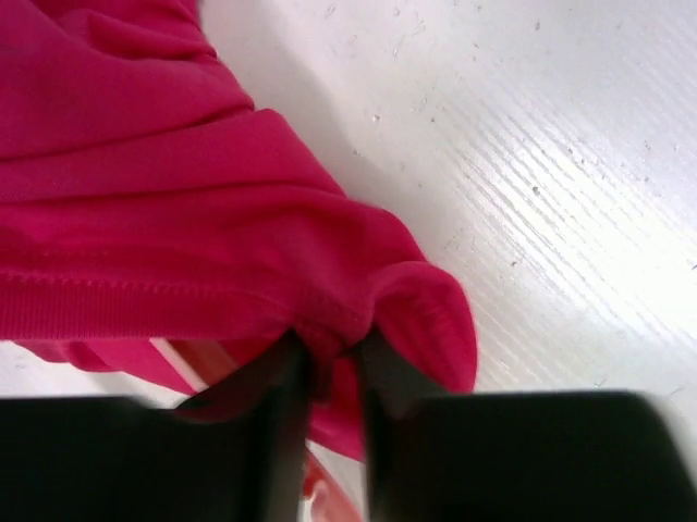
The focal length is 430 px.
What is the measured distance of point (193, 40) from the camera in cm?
15.8

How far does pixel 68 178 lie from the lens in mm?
125

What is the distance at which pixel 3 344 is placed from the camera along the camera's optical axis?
219 mm

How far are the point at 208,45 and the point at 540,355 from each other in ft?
0.560

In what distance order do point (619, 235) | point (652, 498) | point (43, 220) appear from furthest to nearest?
point (619, 235)
point (43, 220)
point (652, 498)

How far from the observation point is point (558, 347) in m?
0.160

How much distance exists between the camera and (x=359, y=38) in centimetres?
16.3

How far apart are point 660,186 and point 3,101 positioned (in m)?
0.212

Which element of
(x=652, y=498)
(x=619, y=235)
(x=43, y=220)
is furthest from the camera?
(x=619, y=235)

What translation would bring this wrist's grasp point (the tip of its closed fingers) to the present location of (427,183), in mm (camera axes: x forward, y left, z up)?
(14, -34, 50)

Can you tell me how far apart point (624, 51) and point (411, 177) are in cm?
8.2

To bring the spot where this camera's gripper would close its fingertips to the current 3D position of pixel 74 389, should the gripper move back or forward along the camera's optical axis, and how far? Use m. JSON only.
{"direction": "forward", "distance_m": 0.064}

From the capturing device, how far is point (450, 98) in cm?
15.8

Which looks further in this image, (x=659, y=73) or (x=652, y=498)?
(x=659, y=73)

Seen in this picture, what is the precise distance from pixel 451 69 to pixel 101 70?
4.65 inches

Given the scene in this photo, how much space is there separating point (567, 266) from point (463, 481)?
0.146 m

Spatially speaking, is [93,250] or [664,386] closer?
[93,250]

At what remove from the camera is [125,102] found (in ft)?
0.438

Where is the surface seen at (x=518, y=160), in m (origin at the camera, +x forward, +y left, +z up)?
(0.155, -0.061, 0.038)

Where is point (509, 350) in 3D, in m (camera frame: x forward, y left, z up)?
(0.164, -0.061, -0.033)

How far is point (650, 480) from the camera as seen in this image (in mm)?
30

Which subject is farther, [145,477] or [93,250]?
[93,250]

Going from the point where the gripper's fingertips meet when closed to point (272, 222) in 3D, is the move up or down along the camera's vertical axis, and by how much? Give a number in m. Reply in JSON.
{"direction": "up", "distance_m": 0.032}

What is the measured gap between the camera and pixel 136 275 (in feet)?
0.400

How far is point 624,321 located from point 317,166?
0.406 feet

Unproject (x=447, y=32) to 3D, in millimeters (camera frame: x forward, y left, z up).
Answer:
(156, -35, 85)

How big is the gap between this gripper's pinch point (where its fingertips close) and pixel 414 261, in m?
0.034
